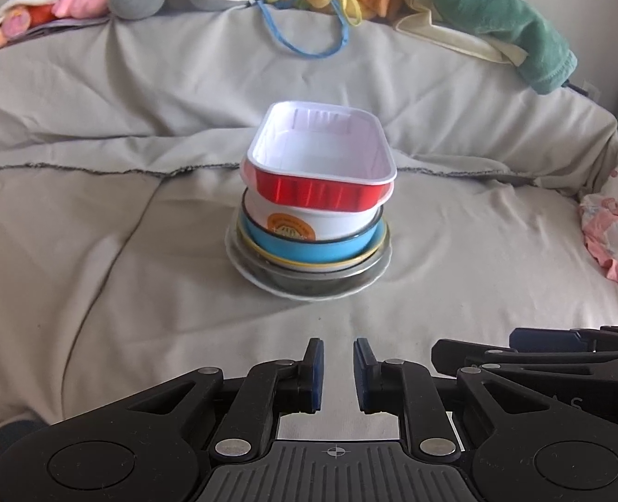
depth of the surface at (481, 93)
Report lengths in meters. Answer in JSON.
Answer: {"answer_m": 0.627}
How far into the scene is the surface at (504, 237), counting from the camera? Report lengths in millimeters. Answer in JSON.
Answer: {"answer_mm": 498}
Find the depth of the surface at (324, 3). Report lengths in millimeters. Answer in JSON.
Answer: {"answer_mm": 529}
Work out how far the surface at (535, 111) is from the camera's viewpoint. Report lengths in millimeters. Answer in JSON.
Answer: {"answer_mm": 636}
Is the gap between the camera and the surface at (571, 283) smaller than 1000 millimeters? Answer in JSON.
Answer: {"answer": true}
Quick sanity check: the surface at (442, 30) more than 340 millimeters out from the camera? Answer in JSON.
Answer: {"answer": true}
